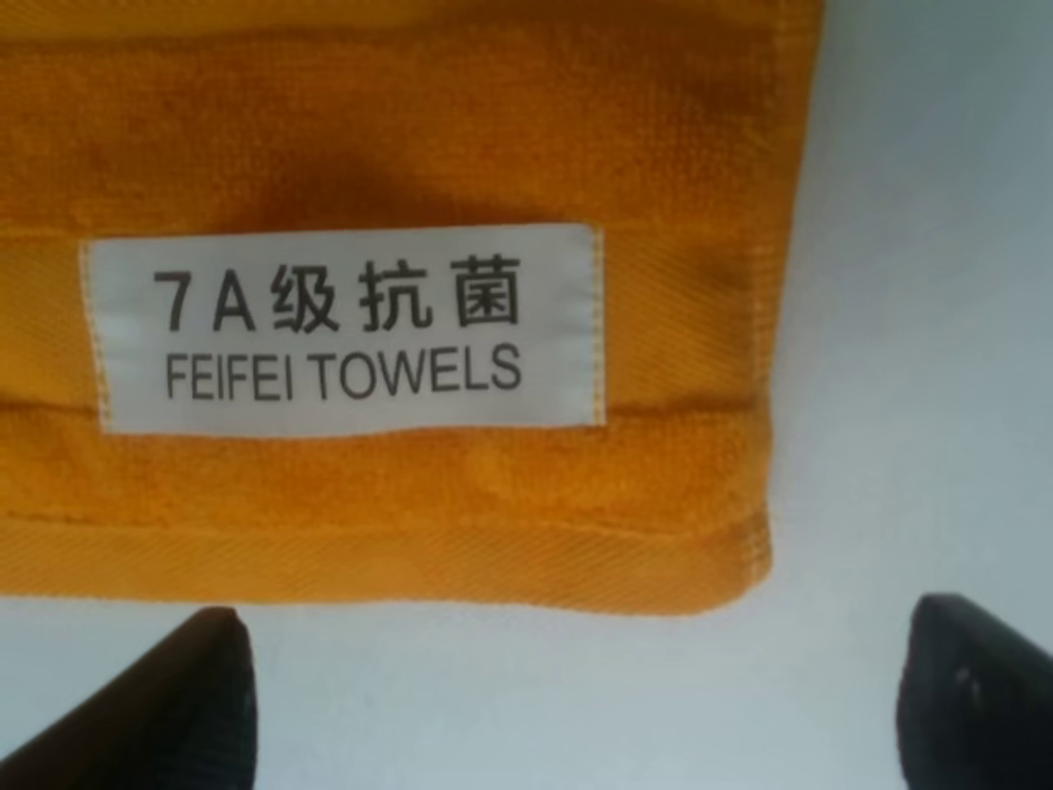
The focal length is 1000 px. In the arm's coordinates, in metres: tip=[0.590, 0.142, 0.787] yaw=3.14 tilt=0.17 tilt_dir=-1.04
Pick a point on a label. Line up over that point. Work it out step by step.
Label: at (347, 329)
Where the gripper would land: (575, 533)
Offset right in the picture ~ -0.034 m
Offset up in the picture ~ 0.033 m
Picture right, in the arm's axes = (cos(yaw), sin(yaw)) = (cos(3.14), sin(3.14)) = (-1.000, 0.002)
Picture up, in the arm's axes = (-sin(yaw), cos(yaw)) = (-0.002, -1.000)
Move = offset right * picture right + offset up * picture up = -0.034 * (-1.000, 0.002) + 0.033 * (-0.002, -1.000) = (0.034, -0.033) m
Goal = tip + move = (0.590, 0.142) + (0.034, -0.033) = (0.624, 0.109) m
Length of the move = sqrt(0.034**2 + (-0.033)**2) = 0.047 m
Lined up before moving (within 0.02 m)? 0.047 >= 0.02, so no
